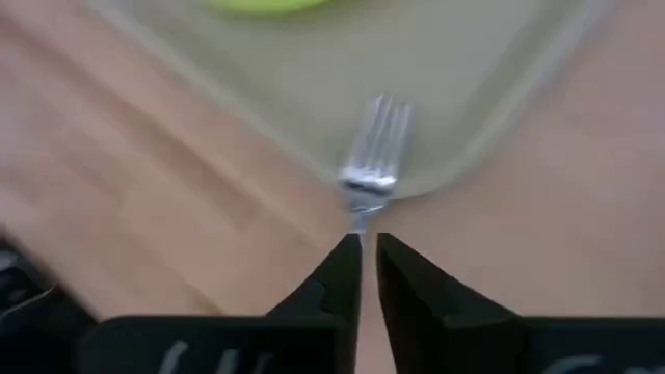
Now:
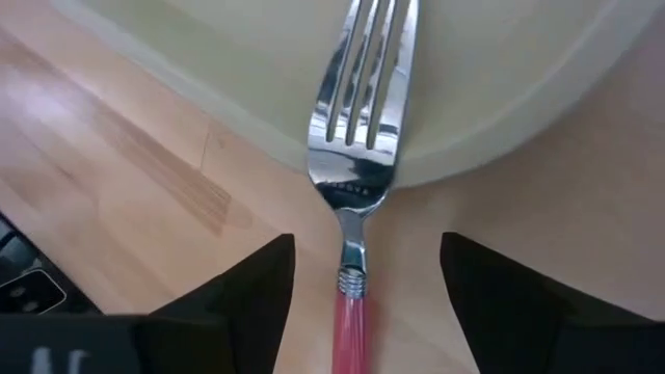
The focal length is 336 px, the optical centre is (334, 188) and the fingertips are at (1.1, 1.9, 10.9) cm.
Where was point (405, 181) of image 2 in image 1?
[398, 195]
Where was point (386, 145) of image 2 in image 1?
[392, 175]
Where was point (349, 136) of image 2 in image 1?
[372, 168]
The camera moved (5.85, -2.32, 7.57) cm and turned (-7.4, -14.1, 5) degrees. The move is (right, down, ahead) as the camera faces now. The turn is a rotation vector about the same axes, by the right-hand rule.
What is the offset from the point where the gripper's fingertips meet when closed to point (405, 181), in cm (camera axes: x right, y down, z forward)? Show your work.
Same point in image 1: (398, 195)
Lens distortion: small
With the camera's turn undone = (398, 195) rotated by (7.4, 14.1, -5) degrees = (489, 140)
Disparity in x = 489 - 405 = 84 px
Pixels from centre = 489 - 334 = 155 px
Depth = (focal length · move right - pixels from centre · move ahead) / disparity = (336 · 5.85 - 155 · 7.57) / 84 = (1965.6 - 1173.35) / 84 = 792.25 / 84 = 9.4 cm
Right of the camera = (x - centre x) · depth / focal length = (405 - 334) · 9.4 / 336 = 2.0 cm
Down from the camera = (y - centre y) · depth / focal length = (181 - 188) · 9.4 / 336 = -0.2 cm
From the fingertips = (right, down, depth) - fingertips = (2.0, -0.2, 9.4) - (1.1, 1.9, 10.9) = (0.9, -2.1, -1.5) cm
Would closing now pinch that exact spot? no
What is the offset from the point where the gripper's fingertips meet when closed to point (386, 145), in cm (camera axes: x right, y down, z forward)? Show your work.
Same point in image 1: (392, 175)
Lens distortion: small
With the camera's turn undone = (392, 175) rotated by (7.4, 14.1, -5) degrees = (481, 119)
Disparity in x = 481 - 386 = 95 px
Pixels from centre = 481 - 334 = 147 px
Depth = (focal length · move right - pixels from centre · move ahead) / disparity = (336 · 5.85 - 147 · 7.57) / 95 = (1965.6 - 1112.79) / 95 = 852.81 / 95 = 9.0 cm
Right of the camera = (x - centre x) · depth / focal length = (386 - 334) · 9.0 / 336 = 1.4 cm
Down from the camera = (y - centre y) · depth / focal length = (145 - 188) · 9.0 / 336 = -1.2 cm
From the fingertips = (right, down, depth) - fingertips = (1.4, -1.2, 9.0) - (1.1, 1.9, 10.9) = (0.3, -3.1, -1.9) cm
Would closing now pinch that exact spot? no
